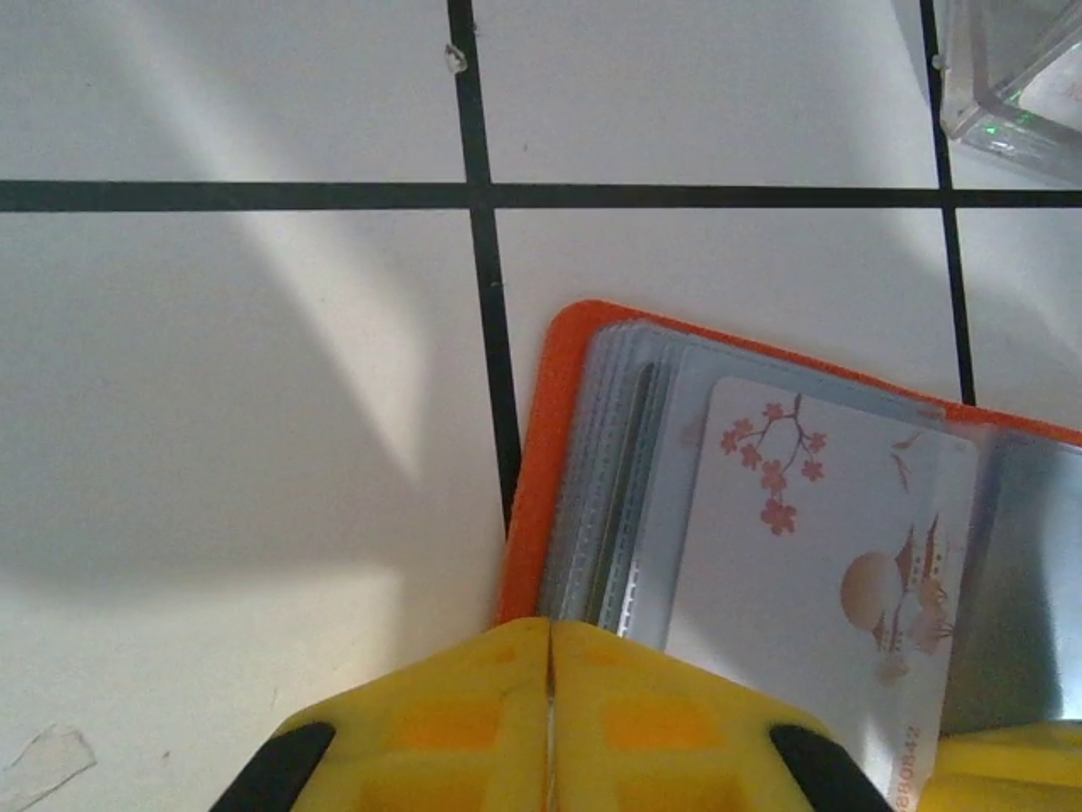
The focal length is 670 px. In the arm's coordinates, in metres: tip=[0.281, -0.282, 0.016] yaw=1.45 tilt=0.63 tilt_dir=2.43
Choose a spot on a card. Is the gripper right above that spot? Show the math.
Card: at (829, 523)
Spot straight below the gripper: (524, 636)
Offset right in the picture ≈ 0.046 m
Offset up in the picture ≈ 0.017 m
Picture right, in the arm's axes = (cos(yaw), sin(yaw)) = (cos(1.45), sin(1.45)) = (0.121, 0.993)
Picture up, in the arm's axes = (-sin(yaw), cos(yaw)) = (-0.993, 0.121)
Move = offset right × picture right + offset up × picture up = 0.046 × (0.121, 0.993) + 0.017 × (-0.993, 0.121) = (-0.011, 0.048) m
Target = tip + move = (0.281, -0.282) + (-0.011, 0.048) = (0.270, -0.234) m
Length of the move = √((-0.011)² + 0.048²) = 0.049 m
Lined up (within 0.02 m)? 0.049 ≥ 0.02, so no
